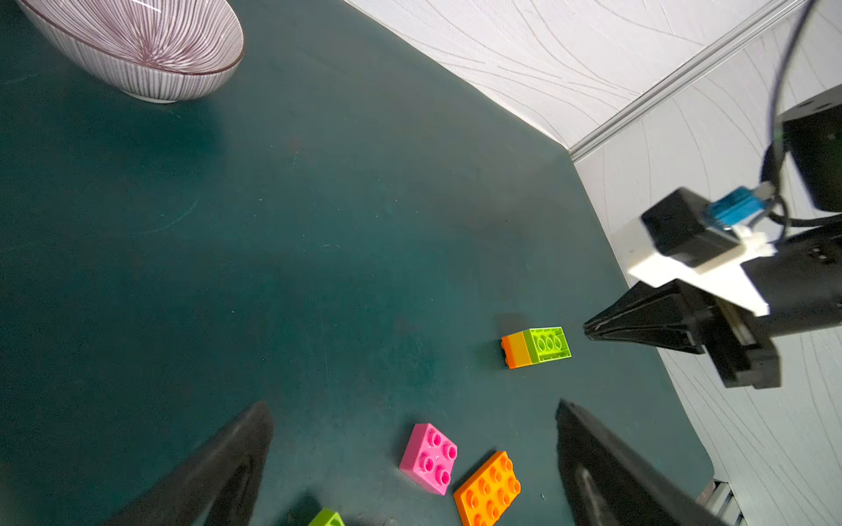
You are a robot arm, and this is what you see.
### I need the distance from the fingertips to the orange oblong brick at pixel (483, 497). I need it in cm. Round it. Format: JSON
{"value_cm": 19}

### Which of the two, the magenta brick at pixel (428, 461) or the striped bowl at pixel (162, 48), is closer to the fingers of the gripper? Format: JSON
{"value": "magenta brick"}

